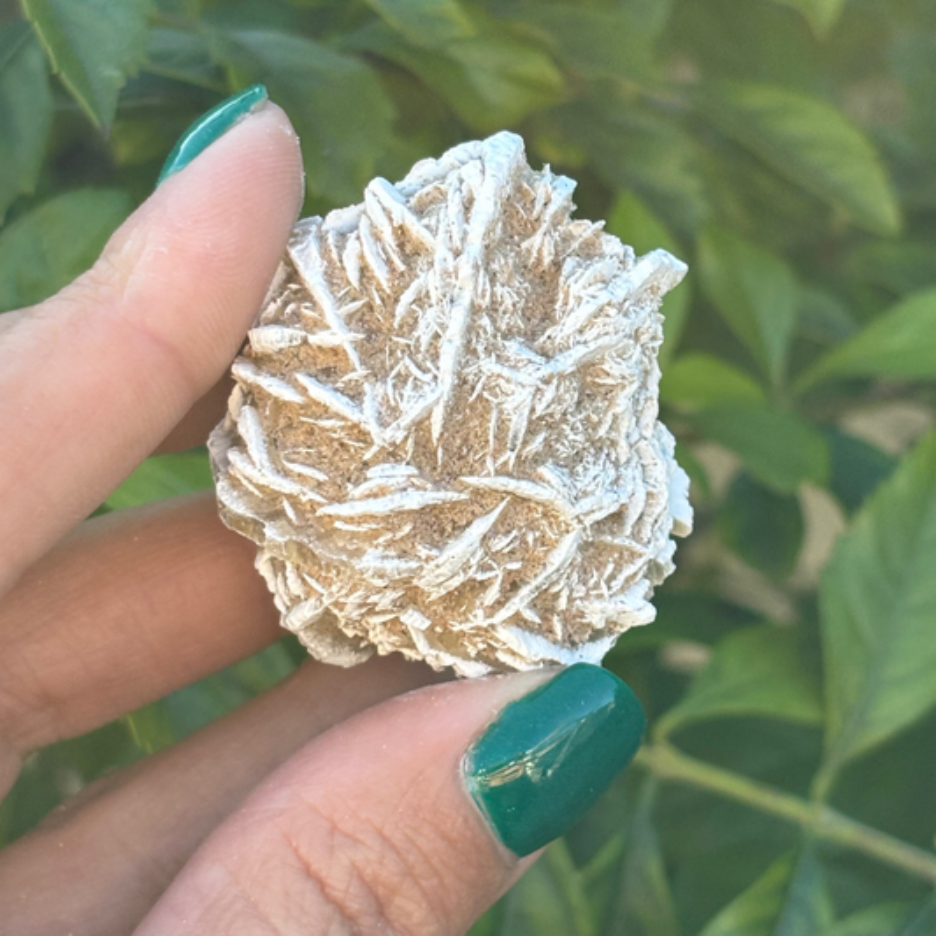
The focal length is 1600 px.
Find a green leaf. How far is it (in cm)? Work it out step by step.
Location: (808, 148)
Opposite edges: (717, 86), (900, 213)
Apparent size = sqrt((900 - 717)**2 + (213 - 86)**2) = 223 px
True size ~ 3.0 cm
Distance from the camera = focal length * true size / apparent size = 1600 * 3.0 / 223 = 21.5 cm
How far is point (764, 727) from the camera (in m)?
0.246
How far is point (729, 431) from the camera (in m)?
0.205
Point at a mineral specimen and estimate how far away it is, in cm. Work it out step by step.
Location: (457, 424)
Opposite edges: (446, 666), (468, 144)
Apparent size = sqrt((468 - 446)**2 + (666 - 144)**2) = 522 px
True size ~ 5.2 cm
Distance from the camera = focal length * true size / apparent size = 1600 * 5.2 / 522 = 15.9 cm
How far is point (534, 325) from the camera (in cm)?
16.2
